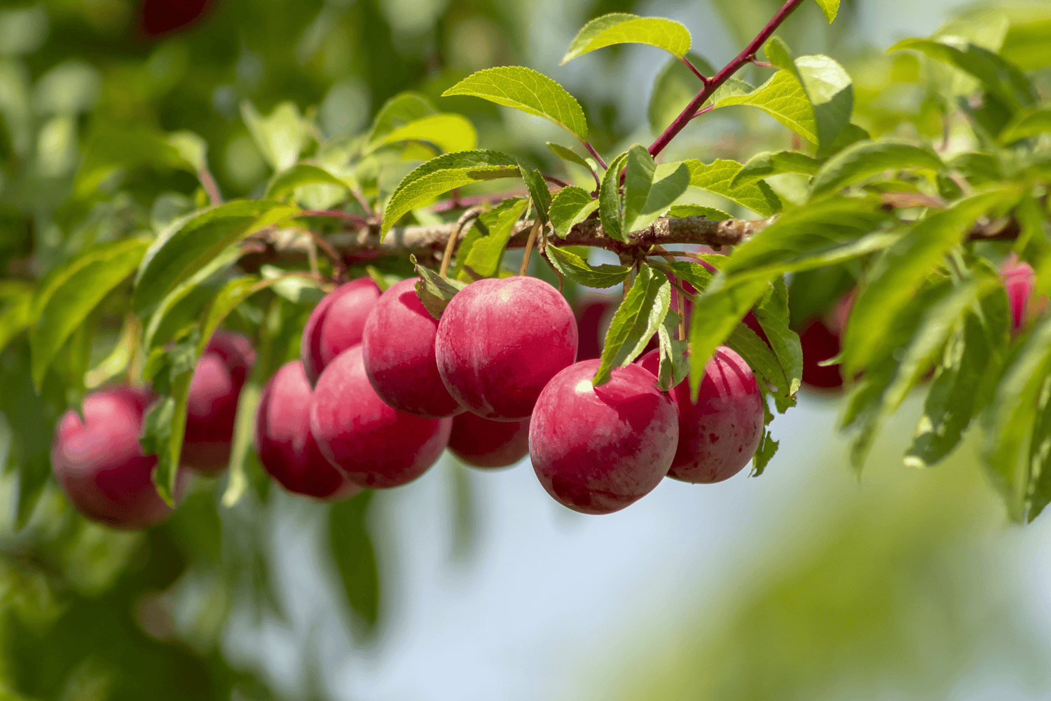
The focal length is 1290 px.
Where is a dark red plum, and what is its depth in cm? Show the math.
Pixel: (602, 437)
Edge pixels: (544, 486), (660, 391)
Apparent size = √((660 − 544)² + (486 − 391)²) = 150 px
True size ≈ 3.9 cm
Depth = focal length × true size / apparent size = 1290 × 3.9 / 150 = 33.5 cm
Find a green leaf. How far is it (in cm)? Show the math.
Pixel: (908, 275)
Edge pixels: (843, 373), (1005, 188)
Apparent size = √((1005 − 843)² + (373 − 188)²) = 246 px
True size ≈ 5.5 cm
Depth = focal length × true size / apparent size = 1290 × 5.5 / 246 = 28.8 cm
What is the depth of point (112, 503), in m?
0.55
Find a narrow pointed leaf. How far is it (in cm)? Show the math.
Pixel: (201, 246)
Edge pixels: (132, 296), (277, 202)
Apparent size = √((277 − 132)² + (296 − 202)²) = 173 px
True size ≈ 5.6 cm
Depth = focal length × true size / apparent size = 1290 × 5.6 / 173 = 41.8 cm
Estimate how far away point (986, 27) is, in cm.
44.7
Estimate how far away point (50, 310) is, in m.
0.47
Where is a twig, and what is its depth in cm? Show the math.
Pixel: (455, 237)
Edge pixels: (438, 273), (473, 207)
Apparent size = √((473 − 438)² + (273 − 207)²) = 75 px
True size ≈ 2.3 cm
Depth = focal length × true size / apparent size = 1290 × 2.3 / 75 = 39.6 cm
